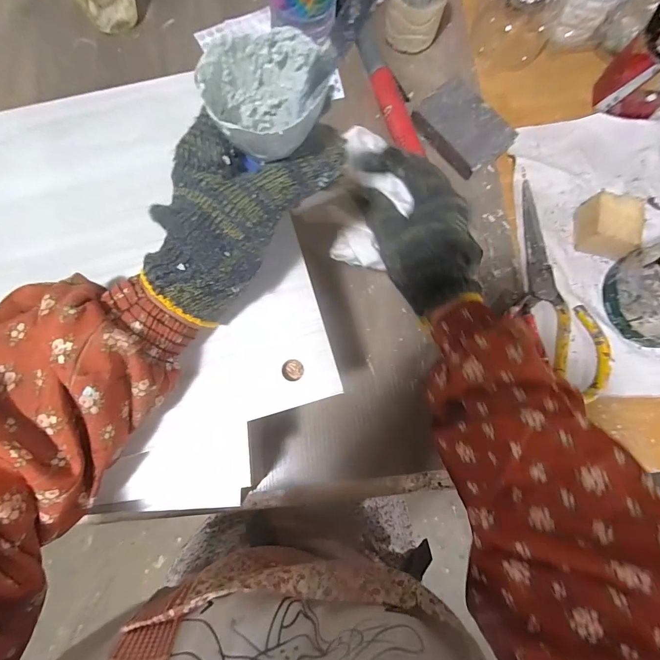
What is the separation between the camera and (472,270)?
1.284 feet

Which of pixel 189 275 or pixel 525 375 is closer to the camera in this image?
pixel 189 275

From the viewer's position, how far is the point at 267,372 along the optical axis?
9.39 inches

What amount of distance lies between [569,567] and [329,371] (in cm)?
16.7

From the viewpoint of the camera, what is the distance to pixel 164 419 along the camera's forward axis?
226 millimetres

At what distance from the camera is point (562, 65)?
0.45 metres

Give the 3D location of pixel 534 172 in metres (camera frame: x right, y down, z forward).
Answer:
(0.226, -0.174, 0.409)

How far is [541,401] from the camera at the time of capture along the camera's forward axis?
0.24 meters

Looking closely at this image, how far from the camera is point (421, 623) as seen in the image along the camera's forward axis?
0.21m

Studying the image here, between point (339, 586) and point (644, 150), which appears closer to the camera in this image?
point (339, 586)

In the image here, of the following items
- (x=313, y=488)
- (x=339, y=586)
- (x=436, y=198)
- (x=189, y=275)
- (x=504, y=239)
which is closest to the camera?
(x=189, y=275)

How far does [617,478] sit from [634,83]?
411 mm

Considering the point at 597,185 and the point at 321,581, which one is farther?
the point at 597,185

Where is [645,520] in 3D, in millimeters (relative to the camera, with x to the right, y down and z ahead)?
(174, 106, 200)

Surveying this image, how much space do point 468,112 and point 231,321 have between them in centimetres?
35.2

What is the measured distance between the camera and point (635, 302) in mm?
353

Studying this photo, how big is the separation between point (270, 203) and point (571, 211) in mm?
379

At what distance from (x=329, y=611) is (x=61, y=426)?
0.591 ft

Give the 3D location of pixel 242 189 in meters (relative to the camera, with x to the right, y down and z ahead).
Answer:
(-0.043, -0.069, 0.176)

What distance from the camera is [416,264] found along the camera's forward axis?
0.27m

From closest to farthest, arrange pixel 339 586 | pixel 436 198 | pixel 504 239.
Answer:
pixel 339 586, pixel 436 198, pixel 504 239

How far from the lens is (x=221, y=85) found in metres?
0.17

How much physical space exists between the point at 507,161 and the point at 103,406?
0.46 meters
